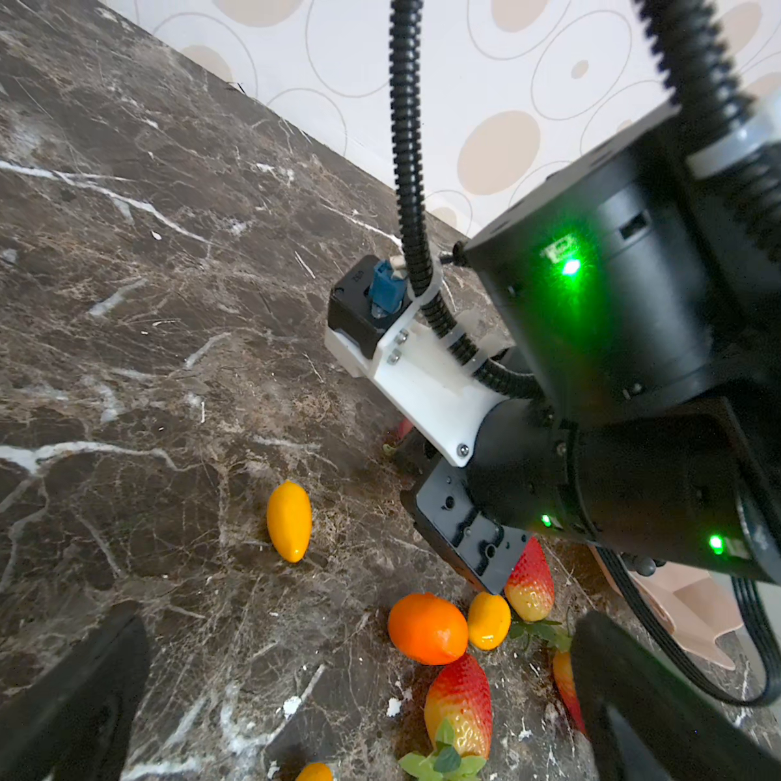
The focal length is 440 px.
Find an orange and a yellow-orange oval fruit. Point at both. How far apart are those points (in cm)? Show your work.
Orange: at (425, 622), depth: about 23.6 cm
Yellow-orange oval fruit: at (291, 502), depth: about 23.2 cm
Gap in the image plane: about 9.4 cm
Depth gap = 23.6 - 23.2 = 0.4 cm
Distance = sqrt(gap in the image plane^2 + depth gap^2) = sqrt(9.4^2 + 0.4^2) = 9.4 cm
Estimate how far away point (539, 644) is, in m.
0.33
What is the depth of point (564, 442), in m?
0.16
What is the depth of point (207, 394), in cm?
25.6
